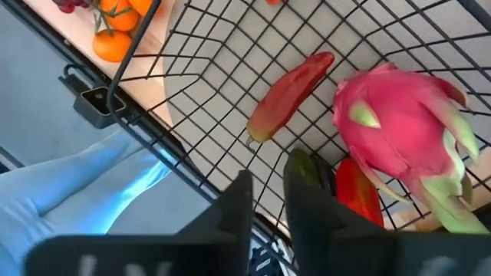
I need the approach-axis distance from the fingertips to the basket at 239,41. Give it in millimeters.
Around 212 millimeters forward.
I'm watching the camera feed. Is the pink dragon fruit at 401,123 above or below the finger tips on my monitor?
In the camera image, the pink dragon fruit at 401,123 is above the finger tips.
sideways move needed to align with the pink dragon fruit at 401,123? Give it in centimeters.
About 10.3 centimeters right.
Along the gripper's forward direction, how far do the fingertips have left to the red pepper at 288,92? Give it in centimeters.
17.0 centimeters forward.
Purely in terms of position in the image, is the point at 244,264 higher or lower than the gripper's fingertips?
In the image, the point at 244,264 appears lower than the gripper's fingertips.
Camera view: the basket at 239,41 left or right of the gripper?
Left for the basket at 239,41.
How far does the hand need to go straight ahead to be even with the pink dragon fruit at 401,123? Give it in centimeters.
The pink dragon fruit at 401,123 is 7.4 centimeters ahead.
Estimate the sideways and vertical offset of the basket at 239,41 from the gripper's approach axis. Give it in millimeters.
Move the gripper 17 millimeters left and 60 millimeters up.
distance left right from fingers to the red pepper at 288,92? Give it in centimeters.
Roughly 3.6 centimeters right.
